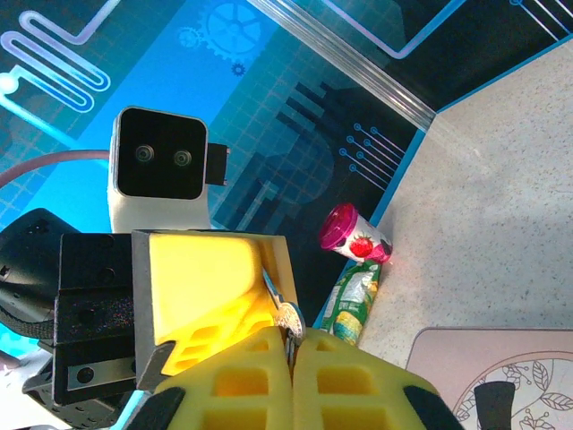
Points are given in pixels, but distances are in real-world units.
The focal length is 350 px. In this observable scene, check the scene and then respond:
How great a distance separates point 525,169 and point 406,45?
16.73 inches

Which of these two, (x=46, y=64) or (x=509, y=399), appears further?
(x=46, y=64)

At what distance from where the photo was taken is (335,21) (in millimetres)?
773

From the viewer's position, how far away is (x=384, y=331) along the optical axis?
0.501 metres

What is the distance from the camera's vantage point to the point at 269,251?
0.104m

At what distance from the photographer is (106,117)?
694 mm

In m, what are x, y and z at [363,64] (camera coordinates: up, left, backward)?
(0.363, -0.177, -0.819)

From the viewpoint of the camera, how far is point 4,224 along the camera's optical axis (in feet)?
2.042

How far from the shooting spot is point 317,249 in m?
0.777

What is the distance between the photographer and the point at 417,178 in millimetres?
693

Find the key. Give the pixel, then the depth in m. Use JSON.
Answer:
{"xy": [287, 317], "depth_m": 0.090}

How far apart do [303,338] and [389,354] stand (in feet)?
1.402

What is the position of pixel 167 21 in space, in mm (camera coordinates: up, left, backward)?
(423, 257, -744)

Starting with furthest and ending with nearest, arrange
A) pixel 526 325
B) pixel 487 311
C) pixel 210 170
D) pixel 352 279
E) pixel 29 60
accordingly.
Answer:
pixel 29 60 → pixel 352 279 → pixel 487 311 → pixel 526 325 → pixel 210 170

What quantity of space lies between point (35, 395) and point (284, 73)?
735mm

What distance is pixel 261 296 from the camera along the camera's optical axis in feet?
0.326

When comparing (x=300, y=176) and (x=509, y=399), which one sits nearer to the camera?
(x=509, y=399)

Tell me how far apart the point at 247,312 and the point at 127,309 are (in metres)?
0.073
